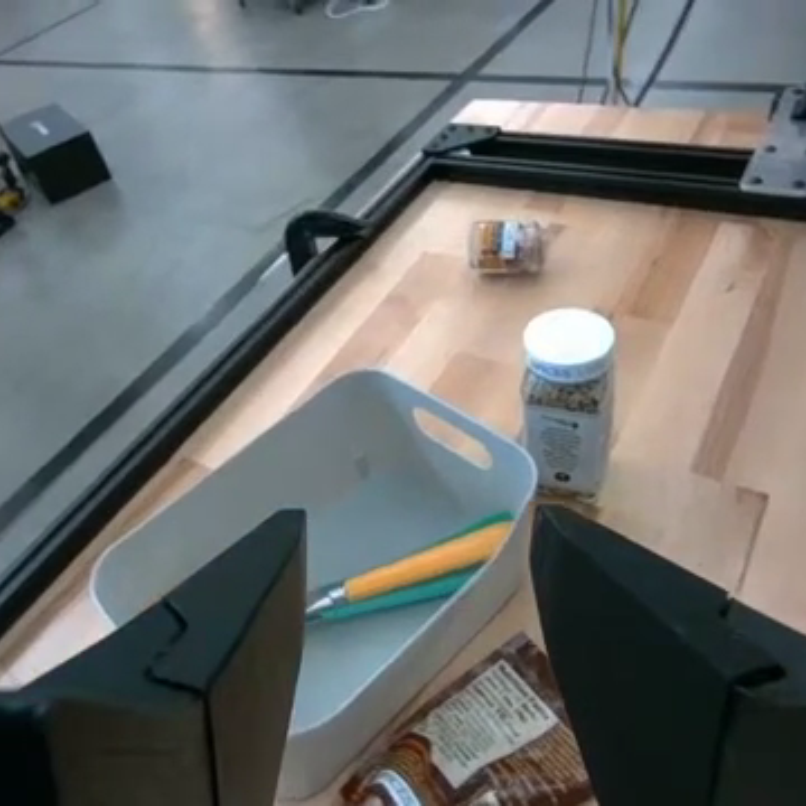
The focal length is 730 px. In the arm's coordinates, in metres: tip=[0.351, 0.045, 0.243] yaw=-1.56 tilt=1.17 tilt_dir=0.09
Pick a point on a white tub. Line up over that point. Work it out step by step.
White tub: at (350, 527)
Where the gripper would land: below the picture
Gap right in the picture ~ -0.064 m
Gap up in the picture ~ 0.204 m
Picture right, in the arm's axes = (cos(yaw), sin(yaw)) = (cos(-1.56), sin(-1.56)) = (0.011, -1.000)
Picture up, in the arm's axes = (-sin(yaw), cos(yaw)) = (1.000, 0.011)
Move = gap right * picture right + gap up * picture up = -0.064 * (0.011, -1.000) + 0.204 * (1.000, 0.011) = (0.203, 0.066) m
Target = tip + move = (0.351, 0.045) + (0.203, 0.066) = (0.554, 0.111) m
Length of the move = sqrt(0.203**2 + 0.066**2) = 0.213 m
Lined up before the move (within 0.02 m)? 0.213 >= 0.02, so no
